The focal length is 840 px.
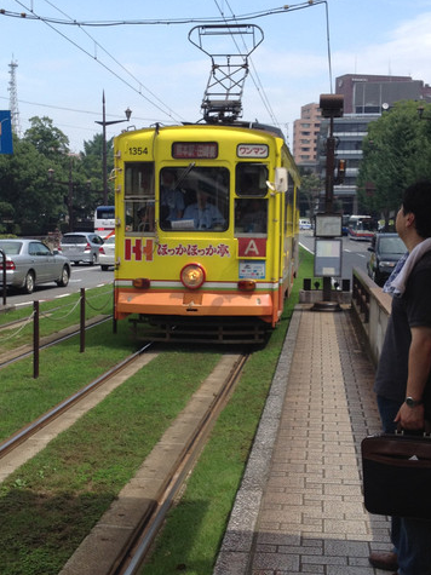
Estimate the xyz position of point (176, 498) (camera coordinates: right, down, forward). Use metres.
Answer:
(-0.27, 1.46, 5.81)

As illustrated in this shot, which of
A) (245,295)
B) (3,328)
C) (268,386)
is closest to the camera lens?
(268,386)

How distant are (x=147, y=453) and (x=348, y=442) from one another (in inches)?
68.4

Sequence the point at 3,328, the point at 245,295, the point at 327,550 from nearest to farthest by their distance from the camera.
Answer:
the point at 327,550
the point at 245,295
the point at 3,328

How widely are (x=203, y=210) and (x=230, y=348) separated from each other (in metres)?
2.23

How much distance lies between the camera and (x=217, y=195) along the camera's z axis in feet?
39.5

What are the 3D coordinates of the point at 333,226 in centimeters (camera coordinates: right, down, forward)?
(252, -130, 1801)

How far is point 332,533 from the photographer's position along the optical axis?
5.05 m

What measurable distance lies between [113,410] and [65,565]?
3652 mm

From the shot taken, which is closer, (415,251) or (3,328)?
(415,251)

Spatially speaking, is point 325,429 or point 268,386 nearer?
point 325,429

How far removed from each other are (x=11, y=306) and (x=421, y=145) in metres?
50.9

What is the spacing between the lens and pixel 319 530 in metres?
5.09

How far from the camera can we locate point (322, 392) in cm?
940

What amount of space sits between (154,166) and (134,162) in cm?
30

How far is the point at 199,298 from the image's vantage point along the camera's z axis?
39.1 feet

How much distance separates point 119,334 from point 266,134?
4.27 meters

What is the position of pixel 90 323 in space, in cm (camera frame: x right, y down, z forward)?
(-232, 67, 1547)

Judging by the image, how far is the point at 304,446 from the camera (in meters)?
7.09

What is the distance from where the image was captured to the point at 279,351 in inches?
488

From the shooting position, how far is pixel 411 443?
10.4ft

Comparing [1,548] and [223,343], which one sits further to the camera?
[223,343]

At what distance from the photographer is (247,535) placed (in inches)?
194
